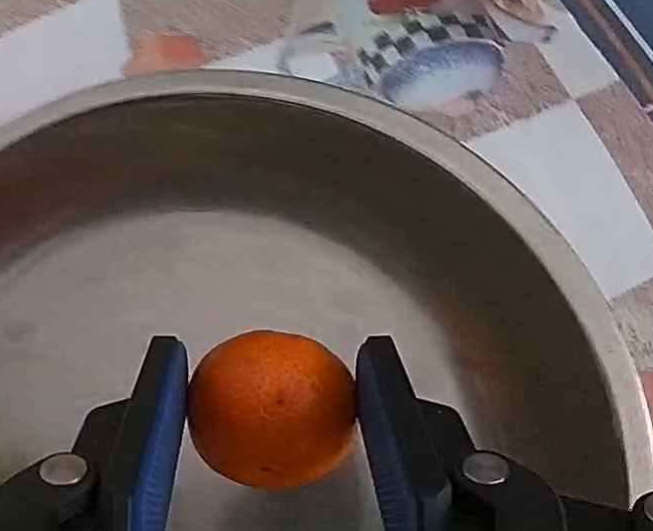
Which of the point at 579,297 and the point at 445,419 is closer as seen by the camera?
the point at 445,419

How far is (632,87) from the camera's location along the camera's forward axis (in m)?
0.180

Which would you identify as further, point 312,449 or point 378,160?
point 378,160

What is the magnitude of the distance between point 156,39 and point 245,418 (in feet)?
0.509

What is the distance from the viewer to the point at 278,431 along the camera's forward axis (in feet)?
0.363

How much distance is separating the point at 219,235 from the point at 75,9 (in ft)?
0.410

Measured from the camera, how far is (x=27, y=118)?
16.4cm

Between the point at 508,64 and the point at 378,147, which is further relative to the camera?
the point at 508,64

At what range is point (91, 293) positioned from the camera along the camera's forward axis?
17.8 cm

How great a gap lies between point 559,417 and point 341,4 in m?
0.154

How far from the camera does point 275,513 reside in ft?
0.500

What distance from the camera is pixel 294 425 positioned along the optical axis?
111 millimetres

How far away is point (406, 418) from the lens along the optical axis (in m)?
0.094

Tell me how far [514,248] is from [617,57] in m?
0.098

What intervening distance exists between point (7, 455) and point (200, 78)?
12.7 cm

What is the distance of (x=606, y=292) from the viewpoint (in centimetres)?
16.0

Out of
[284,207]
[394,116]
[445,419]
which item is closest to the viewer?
[445,419]

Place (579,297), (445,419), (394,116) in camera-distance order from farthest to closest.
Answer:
(394,116) → (579,297) → (445,419)

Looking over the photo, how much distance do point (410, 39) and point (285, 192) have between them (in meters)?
0.071

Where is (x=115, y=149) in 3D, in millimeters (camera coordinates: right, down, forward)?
(-62, -34, 171)

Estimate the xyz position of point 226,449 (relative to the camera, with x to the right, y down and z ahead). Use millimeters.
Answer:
(-18, 35, 113)

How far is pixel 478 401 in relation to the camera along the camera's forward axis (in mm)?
152

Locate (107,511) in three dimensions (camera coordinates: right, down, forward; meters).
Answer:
(-0.028, 0.033, 0.072)
